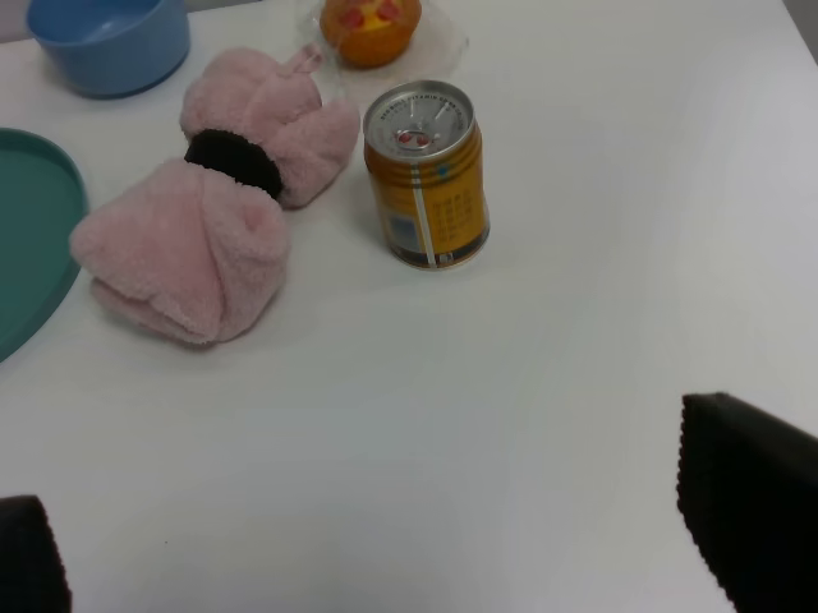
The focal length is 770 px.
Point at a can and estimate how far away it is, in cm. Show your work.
Position in the image: (426, 173)
Endpoints: (417, 80), (433, 268)
Apparent size = sqrt((433 - 417)**2 + (268 - 80)**2) = 189 px
Actual size ~ 10.0 cm
Depth = focal length * actual size / apparent size = 770 * 10.0 / 189 = 40.7 cm
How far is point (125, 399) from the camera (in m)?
0.410
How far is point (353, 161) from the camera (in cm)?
49.7
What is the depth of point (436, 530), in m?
0.342
